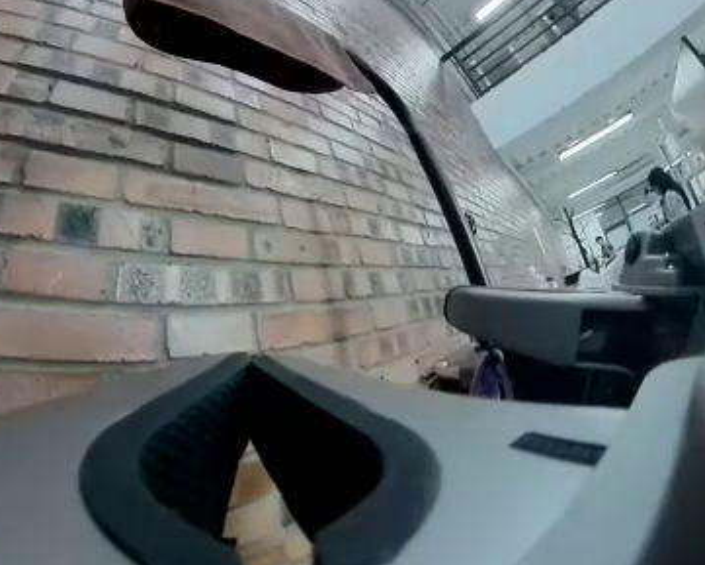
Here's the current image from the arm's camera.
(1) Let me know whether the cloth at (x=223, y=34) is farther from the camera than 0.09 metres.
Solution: Yes.
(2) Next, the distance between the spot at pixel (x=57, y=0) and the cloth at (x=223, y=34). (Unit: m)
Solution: 0.424 metres.
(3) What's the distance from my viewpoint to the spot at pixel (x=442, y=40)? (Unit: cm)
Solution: 400.3 centimetres.
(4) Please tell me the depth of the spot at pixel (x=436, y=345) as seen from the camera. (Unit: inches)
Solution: 29.3 inches.
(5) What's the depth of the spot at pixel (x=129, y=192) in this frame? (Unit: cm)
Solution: 26.7 centimetres.
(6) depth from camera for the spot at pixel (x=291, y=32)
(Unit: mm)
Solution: 236 millimetres.
